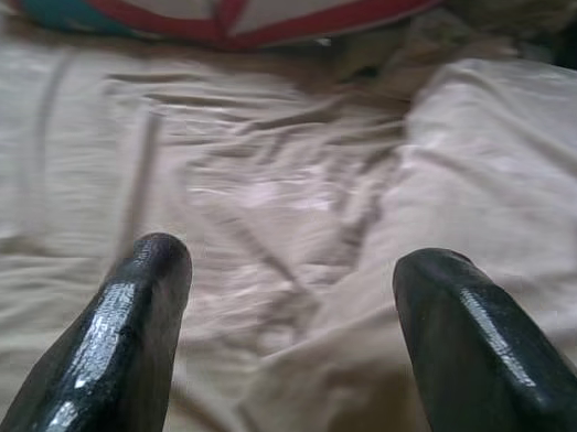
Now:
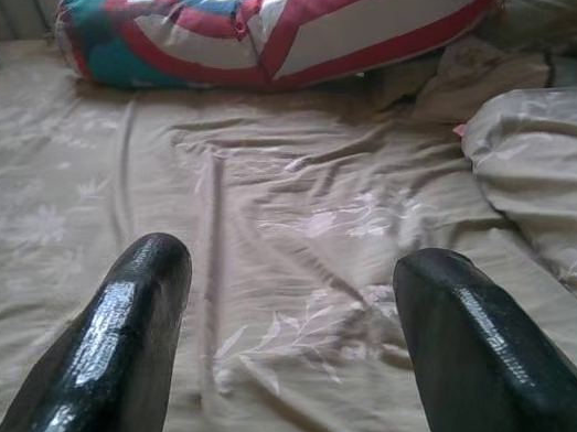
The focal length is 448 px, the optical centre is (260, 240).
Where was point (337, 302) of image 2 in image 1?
[265, 281]
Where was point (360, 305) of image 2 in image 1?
[291, 286]
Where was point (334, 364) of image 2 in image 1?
[252, 351]
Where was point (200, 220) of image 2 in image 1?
[123, 180]
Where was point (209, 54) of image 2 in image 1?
[158, 0]
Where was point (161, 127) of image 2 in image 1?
[97, 75]
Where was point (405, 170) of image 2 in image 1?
[359, 143]
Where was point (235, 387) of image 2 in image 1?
hidden
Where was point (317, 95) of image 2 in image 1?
[274, 58]
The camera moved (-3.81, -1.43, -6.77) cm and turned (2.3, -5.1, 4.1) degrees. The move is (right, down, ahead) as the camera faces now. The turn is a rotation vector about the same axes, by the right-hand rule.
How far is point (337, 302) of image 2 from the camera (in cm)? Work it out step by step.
In image 1: (265, 281)
Lens distortion: small
Without the rotation = (265, 281) rotated by (-2.3, 5.1, -4.1) degrees = (309, 298)
Disparity in x = 309 - 337 = -28 px
Pixels from centre = 309 - 260 = 49 px
Depth = (focal length * move right - pixels from centre * move ahead) / disparity = (448 * (-3.81) - 49 * (-6.77)) / (-28) = (-1706.88 - (-331.73)) / (-28) = -1375.15 / (-28) = 49.1 cm
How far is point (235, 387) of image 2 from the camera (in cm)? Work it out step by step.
In image 1: hidden, so can't triangulate
Depth ≈ 40.9 cm
